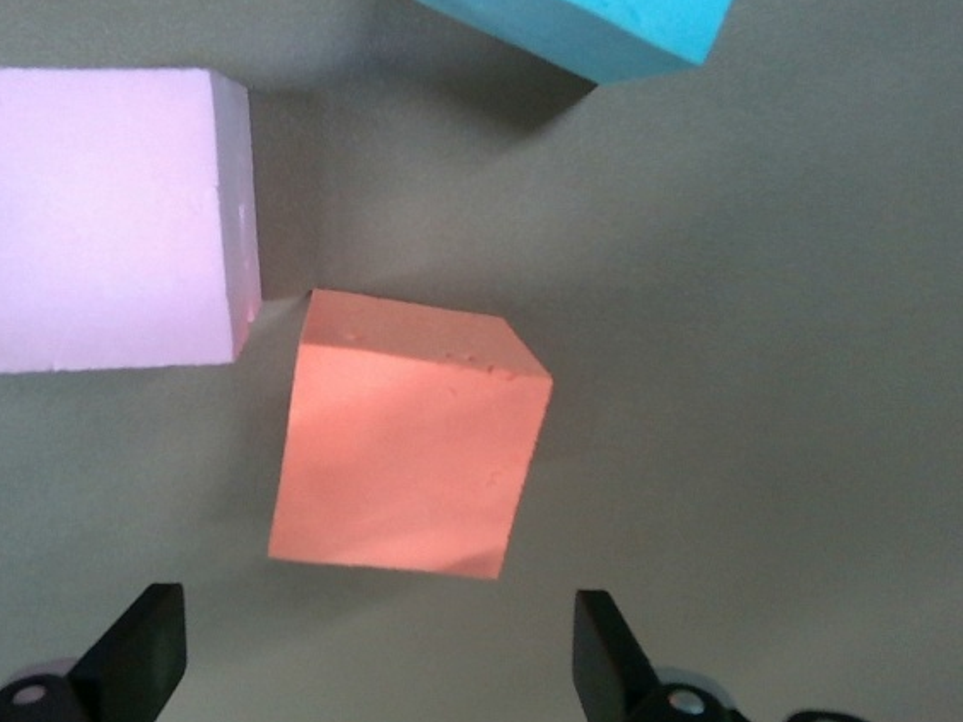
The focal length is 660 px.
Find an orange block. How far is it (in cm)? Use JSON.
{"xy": [419, 400], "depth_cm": 16.2}
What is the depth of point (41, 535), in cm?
22.2
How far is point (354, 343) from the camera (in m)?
0.161
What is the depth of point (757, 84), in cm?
20.0
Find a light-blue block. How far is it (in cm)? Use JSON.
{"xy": [612, 19], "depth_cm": 13.9}
